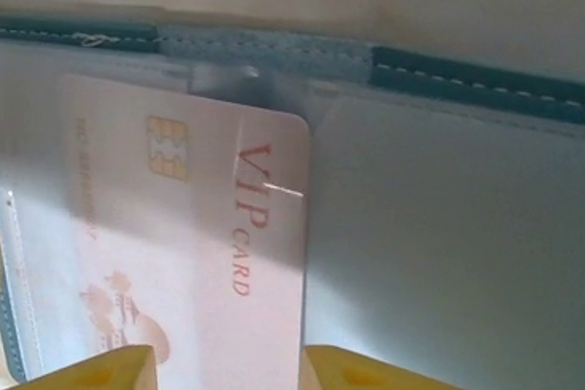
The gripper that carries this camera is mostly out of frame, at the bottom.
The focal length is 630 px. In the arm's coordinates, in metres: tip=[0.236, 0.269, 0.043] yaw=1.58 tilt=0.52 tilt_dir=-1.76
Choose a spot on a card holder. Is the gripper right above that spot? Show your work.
Card holder: at (519, 234)
Going straight down, the gripper lands at: (298, 287)
Error right in the picture ≈ 0.035 m
Error up in the picture ≈ 0.018 m
Picture right, in the arm's axes = (cos(yaw), sin(yaw)) = (cos(1.58), sin(1.58)) = (-0.009, 1.000)
Picture up, in the arm's axes = (-sin(yaw), cos(yaw)) = (-1.000, -0.009)
Move = error right × picture right + error up × picture up = 0.035 × (-0.009, 1.000) + 0.018 × (-1.000, -0.009) = (-0.018, 0.035) m
New position = tip + move = (0.236, 0.269) + (-0.018, 0.035) = (0.218, 0.304) m
Length of the move = √((-0.018)² + 0.035²) = 0.039 m
Lined up (within 0.02 m)? 0.039 ≥ 0.02, so no
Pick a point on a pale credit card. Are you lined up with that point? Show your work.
Pale credit card: at (186, 183)
Going straight down, the gripper lands at: (298, 287)
Error right in the picture ≈ -0.022 m
Error up in the picture ≈ 0.016 m
Picture right, in the arm's axes = (cos(yaw), sin(yaw)) = (cos(1.58), sin(1.58)) = (-0.009, 1.000)
Picture up, in the arm's axes = (-sin(yaw), cos(yaw)) = (-1.000, -0.009)
Move = error right × picture right + error up × picture up = -0.022 × (-0.009, 1.000) + 0.016 × (-1.000, -0.009) = (-0.016, -0.022) m
New position = tip + move = (0.236, 0.269) + (-0.016, -0.022) = (0.220, 0.247) m
Length of the move = √((-0.016)² + (-0.022)²) = 0.027 m
Lined up (within 0.02 m)? 0.027 ≥ 0.02, so no
